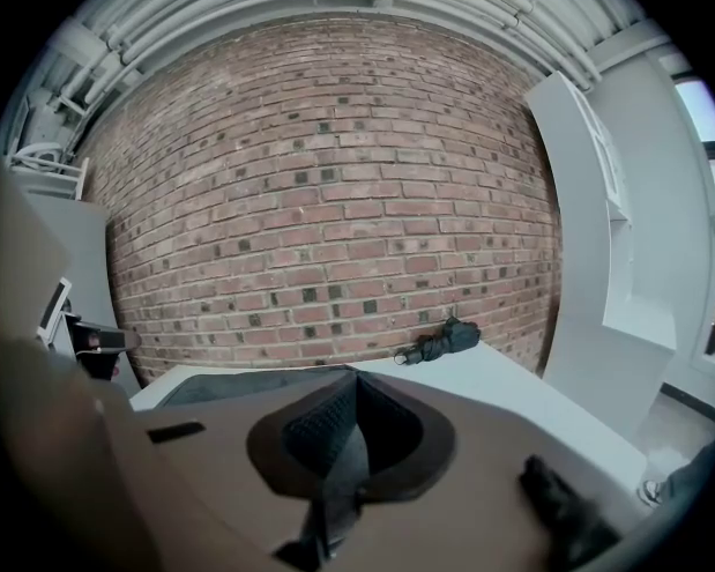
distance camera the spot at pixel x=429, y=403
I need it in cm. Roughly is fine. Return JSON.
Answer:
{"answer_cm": 6}
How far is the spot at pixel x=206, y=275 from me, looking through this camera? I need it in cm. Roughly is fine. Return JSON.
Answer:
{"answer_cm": 47}
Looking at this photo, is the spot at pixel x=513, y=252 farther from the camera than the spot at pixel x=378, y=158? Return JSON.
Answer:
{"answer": true}
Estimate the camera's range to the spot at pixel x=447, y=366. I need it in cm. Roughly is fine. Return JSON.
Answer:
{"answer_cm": 44}
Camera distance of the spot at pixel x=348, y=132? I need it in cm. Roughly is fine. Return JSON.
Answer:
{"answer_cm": 45}
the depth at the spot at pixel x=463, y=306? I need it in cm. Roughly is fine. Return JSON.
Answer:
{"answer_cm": 56}
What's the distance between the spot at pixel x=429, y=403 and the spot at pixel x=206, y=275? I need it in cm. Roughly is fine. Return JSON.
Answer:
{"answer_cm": 68}
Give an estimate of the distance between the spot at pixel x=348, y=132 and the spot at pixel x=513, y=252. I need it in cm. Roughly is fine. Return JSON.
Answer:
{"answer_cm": 75}
